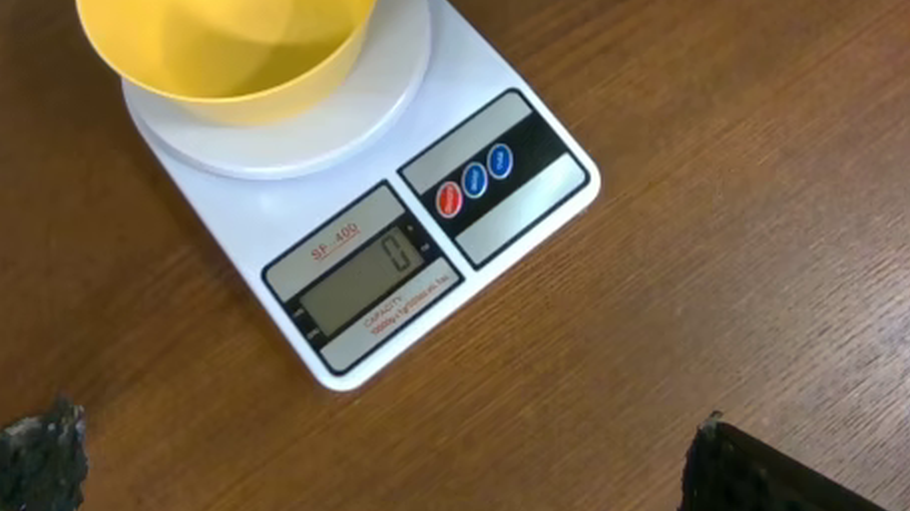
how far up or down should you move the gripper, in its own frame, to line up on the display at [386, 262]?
65 millimetres down
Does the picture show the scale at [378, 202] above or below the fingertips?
above
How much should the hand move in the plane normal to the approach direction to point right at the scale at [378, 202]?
7 millimetres left, 44 millimetres down
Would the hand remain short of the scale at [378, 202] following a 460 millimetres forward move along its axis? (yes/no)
no
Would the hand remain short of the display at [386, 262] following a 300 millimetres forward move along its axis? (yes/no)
no
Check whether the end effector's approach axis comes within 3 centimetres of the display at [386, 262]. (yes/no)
no
